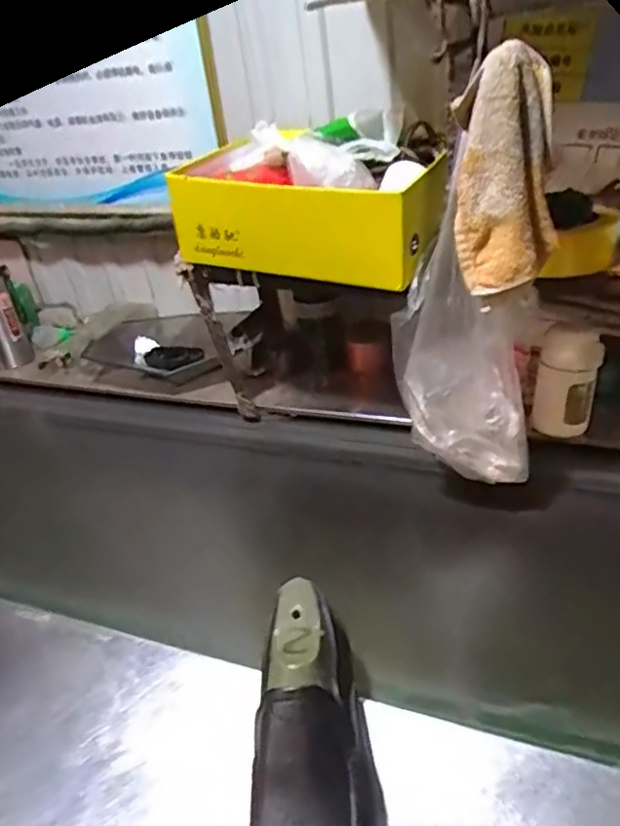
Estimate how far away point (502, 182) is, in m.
0.577
